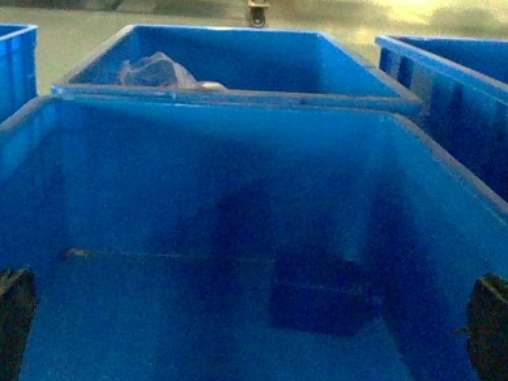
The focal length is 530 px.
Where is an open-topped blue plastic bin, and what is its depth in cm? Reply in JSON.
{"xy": [304, 54], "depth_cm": 90.7}
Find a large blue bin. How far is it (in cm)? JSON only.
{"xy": [150, 260], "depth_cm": 50.5}
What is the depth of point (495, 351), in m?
0.092
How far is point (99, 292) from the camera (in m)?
0.460
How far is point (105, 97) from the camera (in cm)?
46.9
